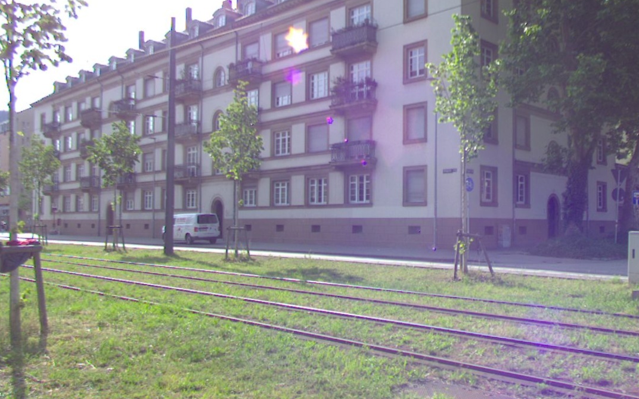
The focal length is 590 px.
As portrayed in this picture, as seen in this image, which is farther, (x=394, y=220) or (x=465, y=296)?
(x=394, y=220)

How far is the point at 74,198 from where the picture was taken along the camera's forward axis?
65.5 metres

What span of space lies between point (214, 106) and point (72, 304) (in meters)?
35.2

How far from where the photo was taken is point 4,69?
7.73 metres

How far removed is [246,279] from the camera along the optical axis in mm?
16167

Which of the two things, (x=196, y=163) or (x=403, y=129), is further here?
(x=196, y=163)

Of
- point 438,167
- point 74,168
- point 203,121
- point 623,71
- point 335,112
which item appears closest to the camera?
point 623,71

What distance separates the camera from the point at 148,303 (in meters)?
11.6

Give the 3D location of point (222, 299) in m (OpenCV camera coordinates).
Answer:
(-1.87, 1.91, 12.02)

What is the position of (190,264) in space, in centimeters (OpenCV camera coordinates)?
(-442, 222, 2149)

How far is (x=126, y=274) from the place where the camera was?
18.0 metres

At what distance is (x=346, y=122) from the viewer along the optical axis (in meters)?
34.5

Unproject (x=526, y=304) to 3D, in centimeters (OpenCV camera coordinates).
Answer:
(383, 188, 1062)

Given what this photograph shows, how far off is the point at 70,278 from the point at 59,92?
59279mm

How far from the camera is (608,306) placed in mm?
9681

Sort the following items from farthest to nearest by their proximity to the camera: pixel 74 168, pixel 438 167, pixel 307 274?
pixel 74 168 → pixel 438 167 → pixel 307 274

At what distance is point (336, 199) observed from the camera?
34862mm

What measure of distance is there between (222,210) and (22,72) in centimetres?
3635

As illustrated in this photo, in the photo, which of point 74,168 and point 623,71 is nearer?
point 623,71

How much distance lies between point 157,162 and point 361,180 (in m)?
22.7

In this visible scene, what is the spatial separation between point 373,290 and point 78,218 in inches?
2260

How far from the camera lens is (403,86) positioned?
102ft

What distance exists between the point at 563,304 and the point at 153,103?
47342mm
